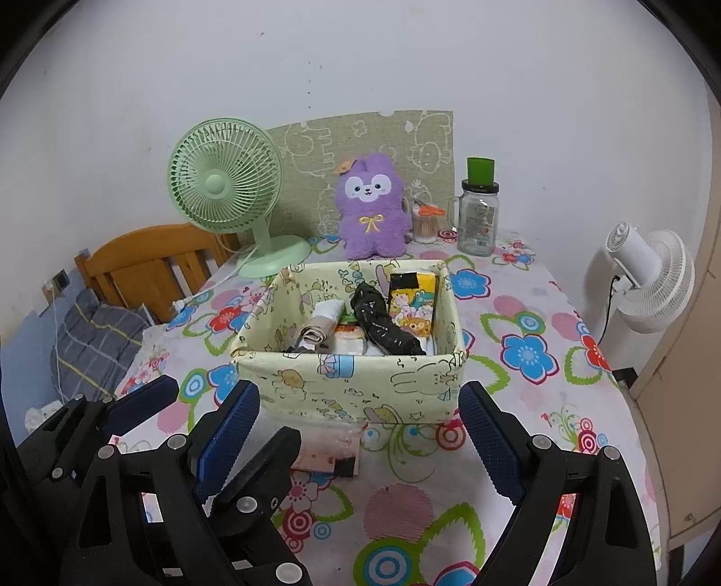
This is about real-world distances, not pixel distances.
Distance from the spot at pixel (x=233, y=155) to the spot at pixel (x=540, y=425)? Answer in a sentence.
The spot at pixel (x=233, y=155) lies at a distance from the spot at pixel (x=540, y=425) of about 54.3 centimetres.
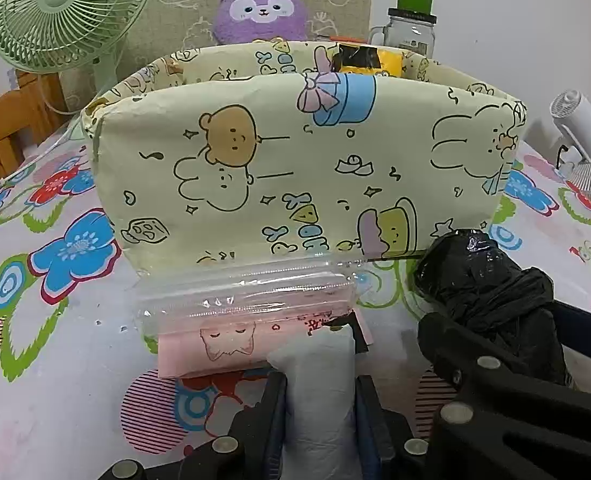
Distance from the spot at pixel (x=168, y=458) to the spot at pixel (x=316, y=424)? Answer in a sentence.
The spot at pixel (x=168, y=458) lies at a distance from the spot at pixel (x=316, y=424) of about 6.2 centimetres.
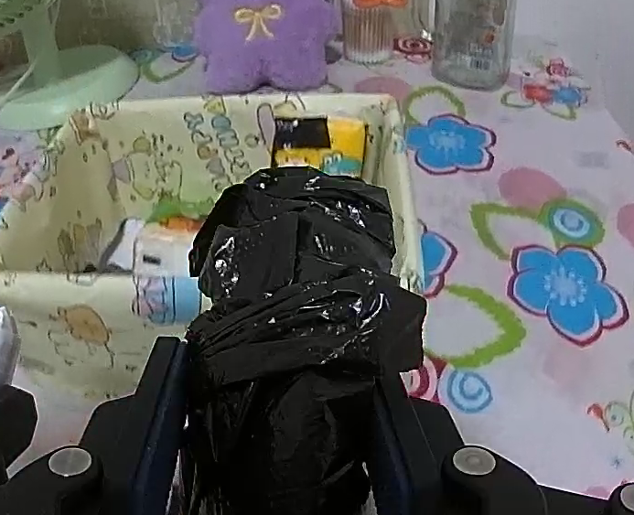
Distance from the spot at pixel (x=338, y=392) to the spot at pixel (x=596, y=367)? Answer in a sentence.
The spot at pixel (x=338, y=392) lies at a distance from the spot at pixel (x=596, y=367) of about 24.5 centimetres.
